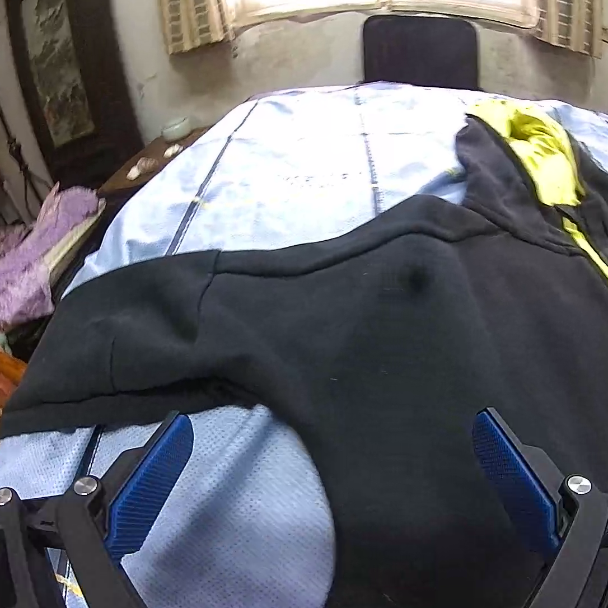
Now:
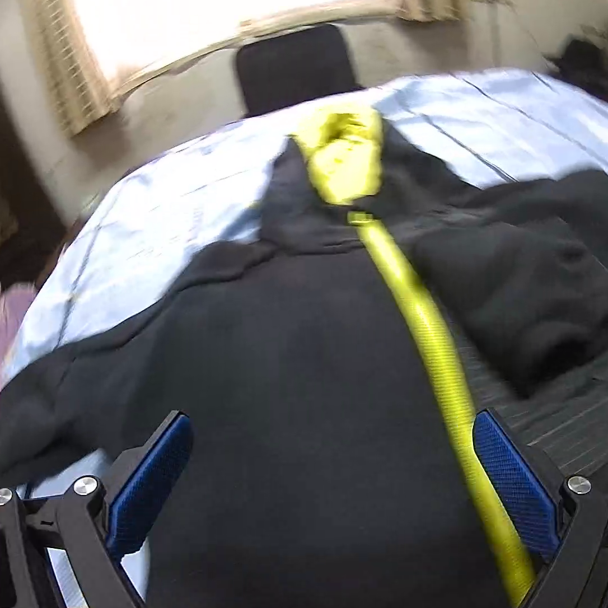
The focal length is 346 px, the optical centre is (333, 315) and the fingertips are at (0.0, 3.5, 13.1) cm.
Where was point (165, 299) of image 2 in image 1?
[374, 238]
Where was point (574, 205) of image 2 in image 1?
out of view
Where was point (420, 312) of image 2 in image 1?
out of view
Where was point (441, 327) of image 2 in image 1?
out of view
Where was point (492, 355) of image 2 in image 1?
out of view
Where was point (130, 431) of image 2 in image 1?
[342, 391]
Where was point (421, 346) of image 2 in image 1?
out of view
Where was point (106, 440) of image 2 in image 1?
[291, 397]
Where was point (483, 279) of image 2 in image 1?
out of view
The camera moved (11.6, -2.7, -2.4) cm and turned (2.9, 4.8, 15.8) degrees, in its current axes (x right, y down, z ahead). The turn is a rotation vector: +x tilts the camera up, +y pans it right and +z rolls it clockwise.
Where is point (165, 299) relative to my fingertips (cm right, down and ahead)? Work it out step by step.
In image 1: (374, 238)
Lens distortion: too large to triangulate
Estimated depth ≈ 22.9 cm
Right of the camera ≈ -12.2 cm
Down from the camera ≈ -1.1 cm
Offset = (right, down, depth) − fingertips = (-12.2, -1.1, 22.9) − (0.0, 3.5, 13.1) = (-12.2, -4.6, 9.8) cm
Would the fingertips close on that exact spot? no
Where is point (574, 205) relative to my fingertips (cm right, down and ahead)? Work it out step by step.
In image 1: out of view, so can't triangulate
Estimated depth ≈ 19.5 cm
Right of the camera ≈ 17.3 cm
Down from the camera ≈ -7.9 cm
Offset = (right, down, depth) − fingertips = (17.3, -7.9, 19.5) − (0.0, 3.5, 13.1) = (17.3, -11.4, 6.4) cm
Would the fingertips close on that exact spot? no
